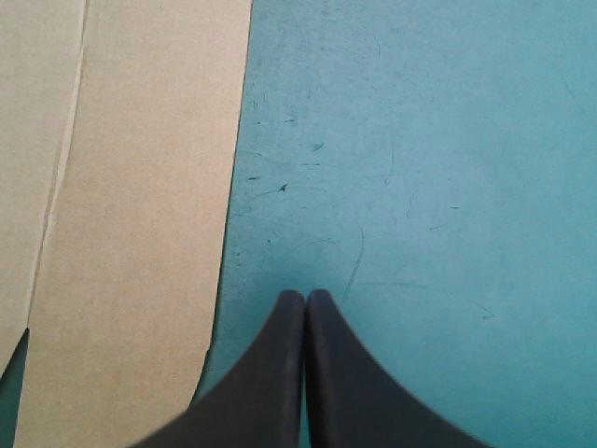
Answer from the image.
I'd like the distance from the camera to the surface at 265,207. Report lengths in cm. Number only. 26.8
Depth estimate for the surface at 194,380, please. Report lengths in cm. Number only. 24.6
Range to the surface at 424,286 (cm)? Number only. 26.4
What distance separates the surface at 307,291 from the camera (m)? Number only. 0.262
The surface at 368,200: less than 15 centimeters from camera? No.
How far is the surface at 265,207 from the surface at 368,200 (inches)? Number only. 2.4
